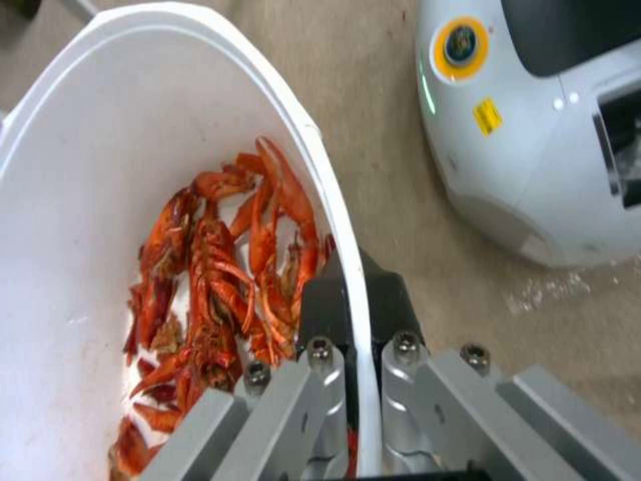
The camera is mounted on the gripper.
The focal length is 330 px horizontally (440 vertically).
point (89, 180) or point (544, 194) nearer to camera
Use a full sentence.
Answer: Of the two, point (89, 180) and point (544, 194), the one nearest the camera is point (89, 180).
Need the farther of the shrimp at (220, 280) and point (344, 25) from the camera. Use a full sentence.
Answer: Between point (344, 25) and the shrimp at (220, 280), the one that lies farther from the camera is point (344, 25).
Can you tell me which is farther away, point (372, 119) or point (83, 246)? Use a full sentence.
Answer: From the camera's viewpoint, the farther of point (372, 119) and point (83, 246) is point (372, 119).
